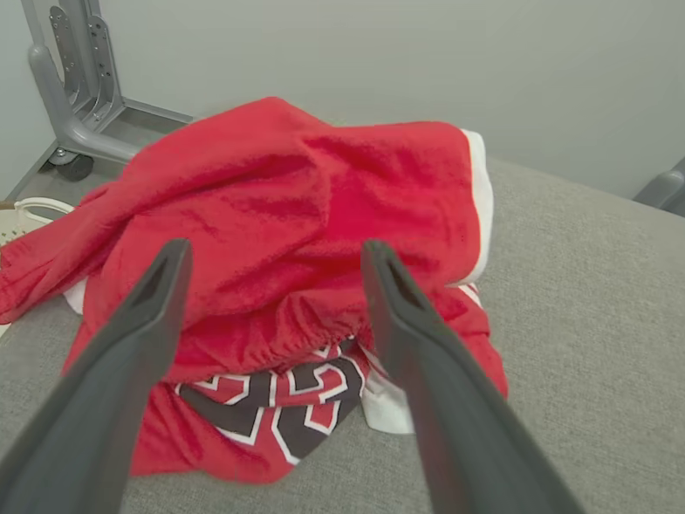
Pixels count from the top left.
Input: When you look at this picture and think about how far things are from the camera, which would you say is nearer, pixel (22,167) or pixel (672,445)?
Output: Pixel (672,445).
Input: Give the 3D distance separating pixel (186,474) and pixel (533,475).
Output: 17.7 cm.
Input: Now determine: pixel (186,474) or pixel (109,369), which is farther from the camera?
Output: Pixel (186,474).
Input: Is pixel (387,19) in front of pixel (533,475), as seen from the camera? Return a boolean.
Output: False
Input: How far does pixel (387,19) sit from pixel (22,167)?
Output: 56.6 cm.
Input: What distance is pixel (592,461) from the camera at?
Output: 24.5 cm.
Input: How far is pixel (672,445) located from pixel (592,461)?
Output: 5.2 cm.
